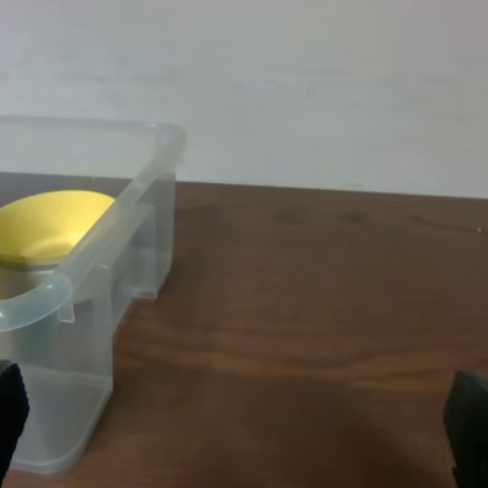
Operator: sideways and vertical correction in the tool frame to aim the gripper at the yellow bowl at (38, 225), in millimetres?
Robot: 171 mm to the left, 77 mm down
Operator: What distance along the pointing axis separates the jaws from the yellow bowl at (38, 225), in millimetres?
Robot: 288 mm
